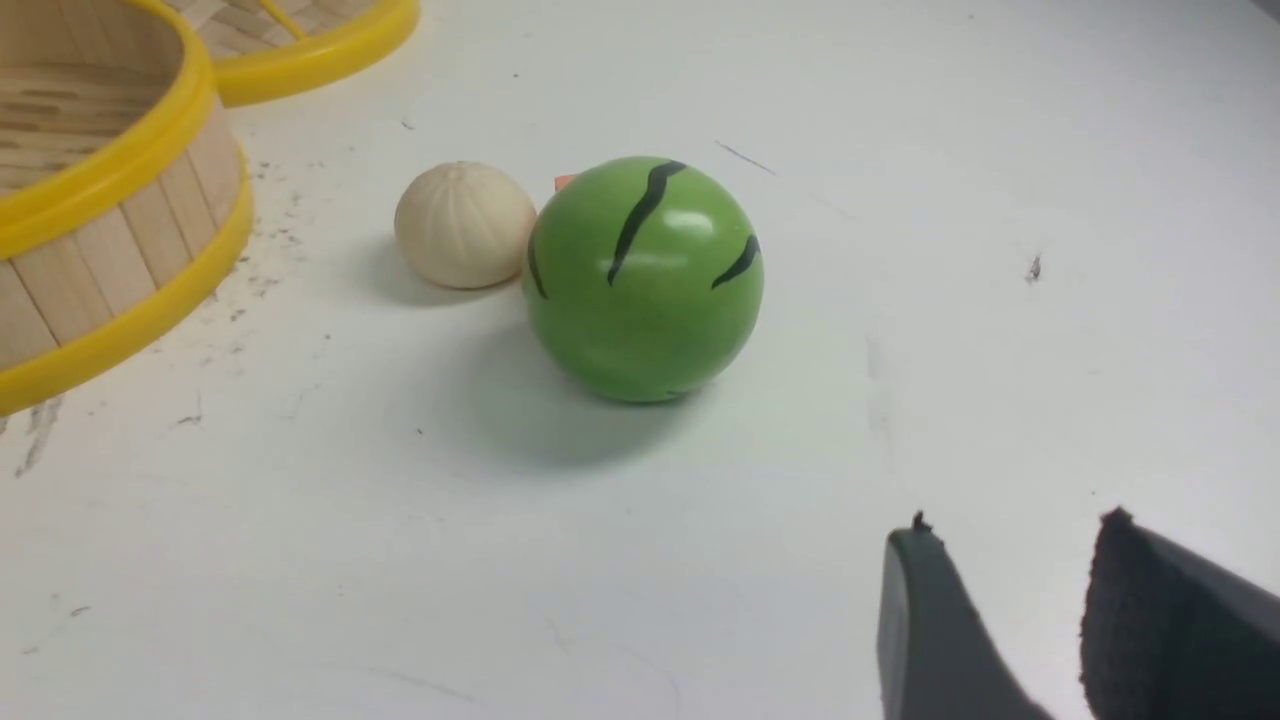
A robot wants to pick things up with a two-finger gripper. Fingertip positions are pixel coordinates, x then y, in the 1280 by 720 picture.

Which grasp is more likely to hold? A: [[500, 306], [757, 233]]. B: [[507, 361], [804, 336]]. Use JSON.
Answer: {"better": "A", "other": "slips"}

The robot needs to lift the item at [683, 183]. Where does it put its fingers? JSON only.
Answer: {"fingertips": [[499, 289], [776, 261]]}

